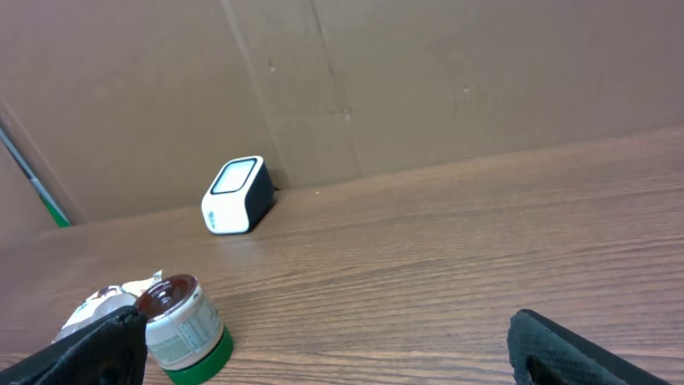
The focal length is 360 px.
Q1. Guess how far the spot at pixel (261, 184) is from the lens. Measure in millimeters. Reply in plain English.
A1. It's about 614 millimeters away.

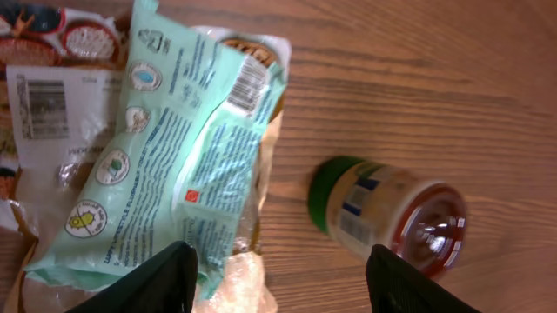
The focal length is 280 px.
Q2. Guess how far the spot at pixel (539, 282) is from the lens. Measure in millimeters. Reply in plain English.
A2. It's about 467 millimeters away.

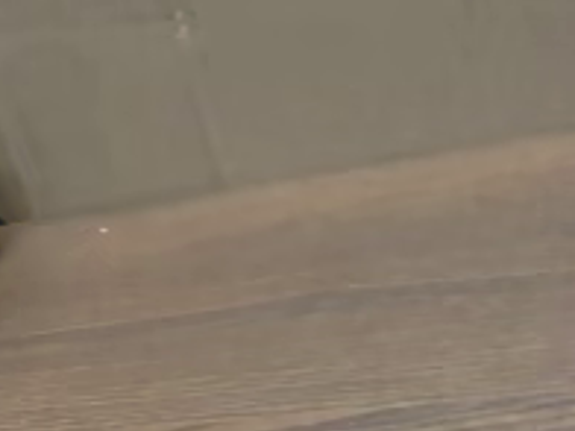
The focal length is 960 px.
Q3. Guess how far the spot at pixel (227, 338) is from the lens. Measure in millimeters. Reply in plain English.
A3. It's about 483 millimeters away.

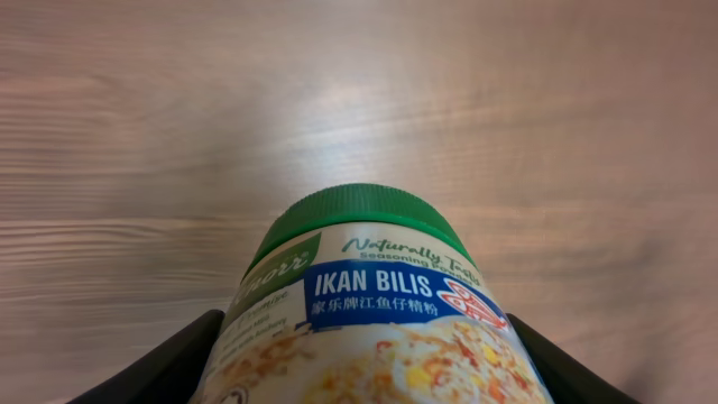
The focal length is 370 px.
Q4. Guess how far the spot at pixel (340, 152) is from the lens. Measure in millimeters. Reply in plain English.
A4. It's about 368 millimeters away.

